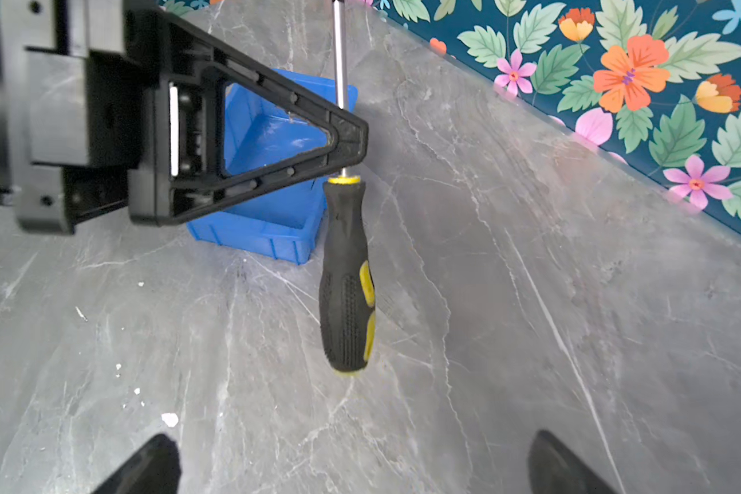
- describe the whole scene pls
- A black gripper reaches in from the left beside a screwdriver with a black and yellow handle pointing toward the bottom of the image. A blue plastic bin sits behind them on a grey surface, with a few white specks at lower left. A colourful floral print fills the upper right corner.
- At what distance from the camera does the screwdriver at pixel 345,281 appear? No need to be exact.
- 14 cm
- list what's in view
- A screwdriver, a blue plastic bin, a black gripper, a grey surface and a floral-printed backdrop.
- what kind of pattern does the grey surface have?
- Marble-like, with thin pale veins
